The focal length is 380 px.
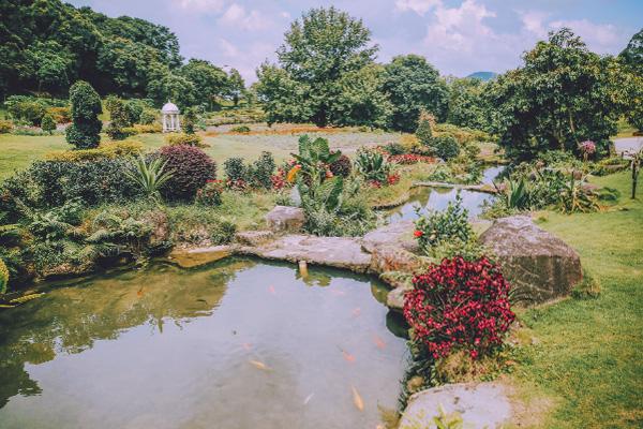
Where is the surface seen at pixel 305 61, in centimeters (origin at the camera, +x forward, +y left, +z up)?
(4091, 167, 1640)

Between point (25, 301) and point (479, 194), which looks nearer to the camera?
point (25, 301)

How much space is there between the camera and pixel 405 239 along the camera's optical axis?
7.98m

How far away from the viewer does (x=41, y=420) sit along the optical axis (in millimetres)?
3824

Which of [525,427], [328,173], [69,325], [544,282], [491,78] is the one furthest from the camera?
[491,78]

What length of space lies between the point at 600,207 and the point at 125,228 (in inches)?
420

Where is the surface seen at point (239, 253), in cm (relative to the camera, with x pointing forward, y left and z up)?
(844, 182, -87)

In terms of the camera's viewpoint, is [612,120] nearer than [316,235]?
No

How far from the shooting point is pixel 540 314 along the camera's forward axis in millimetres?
4574

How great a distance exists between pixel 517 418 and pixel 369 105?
4007cm

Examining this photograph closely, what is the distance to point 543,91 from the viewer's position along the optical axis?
16.2 m

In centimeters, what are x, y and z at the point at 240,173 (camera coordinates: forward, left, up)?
(1213, 258, 131)

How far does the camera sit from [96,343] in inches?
204

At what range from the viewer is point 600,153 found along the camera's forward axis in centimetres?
1691

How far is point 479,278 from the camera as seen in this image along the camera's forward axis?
3.90 metres

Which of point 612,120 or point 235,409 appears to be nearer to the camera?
point 235,409

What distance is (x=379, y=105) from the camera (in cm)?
4100

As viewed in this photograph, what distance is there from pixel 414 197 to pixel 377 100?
92.1ft

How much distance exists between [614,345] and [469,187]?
1301cm

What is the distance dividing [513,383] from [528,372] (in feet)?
0.71

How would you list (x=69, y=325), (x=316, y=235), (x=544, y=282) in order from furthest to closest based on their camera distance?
1. (x=316, y=235)
2. (x=69, y=325)
3. (x=544, y=282)

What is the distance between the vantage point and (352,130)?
126 ft

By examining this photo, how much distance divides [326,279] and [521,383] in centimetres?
403
